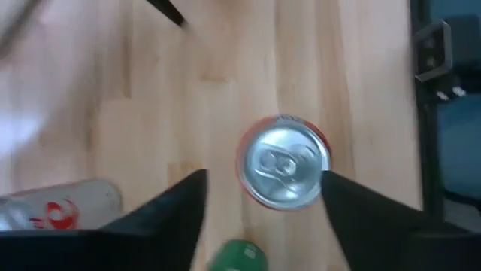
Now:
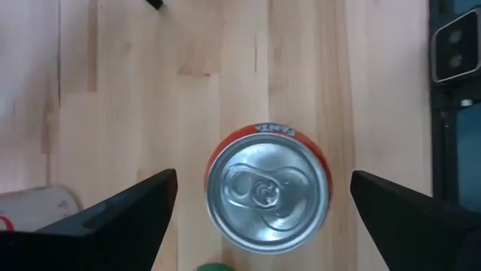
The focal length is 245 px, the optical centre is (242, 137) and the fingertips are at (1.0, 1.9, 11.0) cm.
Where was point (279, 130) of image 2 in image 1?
[291, 119]
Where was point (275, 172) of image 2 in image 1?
[290, 148]
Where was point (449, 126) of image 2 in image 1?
[431, 116]
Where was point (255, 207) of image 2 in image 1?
[278, 176]
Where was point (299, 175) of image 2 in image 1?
[308, 151]
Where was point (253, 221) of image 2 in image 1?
[277, 186]
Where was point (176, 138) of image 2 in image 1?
[201, 135]
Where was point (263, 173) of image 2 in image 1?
[282, 150]
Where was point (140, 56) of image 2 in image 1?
[167, 67]
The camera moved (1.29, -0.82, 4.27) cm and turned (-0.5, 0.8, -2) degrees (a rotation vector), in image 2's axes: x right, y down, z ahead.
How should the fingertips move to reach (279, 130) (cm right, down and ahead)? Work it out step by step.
Same point in image 1: (291, 119)
Lens distortion: small
Without the rotation = (291, 119) rotated by (0.5, -0.8, 2) degrees = (288, 119)
Parallax in y = 119 − 130 = -11 px
Pixels from centre = 119 − 137 = -18 px
Depth = (focal length × move down − pixels from centre × move ahead) ÷ parallax = (245 × (-0.82) − (-18) × 4.27) ÷ (-11) = (-200.9 − (-76.86)) ÷ (-11) = -124.04 ÷ (-11) = 11.3 cm
Right of the camera = (x − centre x) × depth ÷ focal length = (279 − 242) × 11.3 ÷ 245 = 1.7 cm
Down from the camera = (y − centre y) × depth ÷ focal length = (130 − 137) × 11.3 ÷ 245 = -0.3 cm
Offset = (right, down, depth) − fingertips = (1.7, -0.3, 11.3) − (1.0, 1.9, 11.0) = (0.7, -2.2, 0.3) cm
Is that point where the fingertips would close? no
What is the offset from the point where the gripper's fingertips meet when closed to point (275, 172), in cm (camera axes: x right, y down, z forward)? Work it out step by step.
Same point in image 1: (290, 148)
Lens distortion: small
Without the rotation = (290, 148) rotated by (0.5, -0.8, 2) degrees = (286, 147)
Parallax in y = 147 − 172 = -25 px
Pixels from centre = 147 − 137 = 10 px
Depth = (focal length × move down − pixels from centre × move ahead) ÷ parallax = (245 × (-0.82) − 10 × 4.27) ÷ (-25) = (-200.9 − 42.7) ÷ (-25) = -243.6 ÷ (-25) = 9.7 cm
Right of the camera = (x − centre x) × depth ÷ focal length = (275 − 242) × 9.7 ÷ 245 = 1.3 cm
Down from the camera = (y − centre y) × depth ÷ focal length = (172 − 137) × 9.7 ÷ 245 = 1.4 cm
Offset = (right, down, depth) − fingertips = (1.3, 1.4, 9.7) − (1.0, 1.9, 11.0) = (0.3, -0.5, -1.3) cm
Is that point where the fingertips would close? yes
